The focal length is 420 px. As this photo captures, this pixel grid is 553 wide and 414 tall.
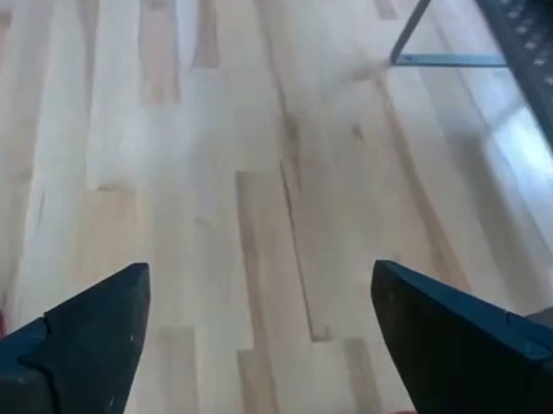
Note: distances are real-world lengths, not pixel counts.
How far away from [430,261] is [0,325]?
1.104 feet

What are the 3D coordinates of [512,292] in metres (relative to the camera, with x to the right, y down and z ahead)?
(0.197, 0.072, 0.375)

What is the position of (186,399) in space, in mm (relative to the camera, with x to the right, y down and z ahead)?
(-63, 135, 287)

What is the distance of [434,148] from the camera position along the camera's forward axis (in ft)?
1.431

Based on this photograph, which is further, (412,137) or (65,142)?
(412,137)

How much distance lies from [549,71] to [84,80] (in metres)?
0.389

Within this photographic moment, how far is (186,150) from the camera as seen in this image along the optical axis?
38.4 cm

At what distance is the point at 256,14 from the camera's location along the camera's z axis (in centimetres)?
48.8

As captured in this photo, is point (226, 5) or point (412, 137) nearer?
point (412, 137)

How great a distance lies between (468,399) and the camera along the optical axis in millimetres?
75

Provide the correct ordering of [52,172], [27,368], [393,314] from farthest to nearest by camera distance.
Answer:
[52,172] → [393,314] → [27,368]

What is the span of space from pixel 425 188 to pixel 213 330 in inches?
9.35

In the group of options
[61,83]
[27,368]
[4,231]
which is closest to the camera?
[27,368]

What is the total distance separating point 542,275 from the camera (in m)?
0.388

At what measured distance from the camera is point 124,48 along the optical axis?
43.0 cm

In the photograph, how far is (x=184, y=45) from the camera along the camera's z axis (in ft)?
1.465

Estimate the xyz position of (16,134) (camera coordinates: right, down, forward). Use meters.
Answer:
(-0.237, -0.066, 0.359)

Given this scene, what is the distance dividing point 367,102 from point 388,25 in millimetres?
131

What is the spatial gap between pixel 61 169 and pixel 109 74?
0.119m

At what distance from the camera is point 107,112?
1.275 ft

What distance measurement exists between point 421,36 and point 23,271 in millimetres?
490

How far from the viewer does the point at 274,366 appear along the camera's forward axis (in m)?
0.309
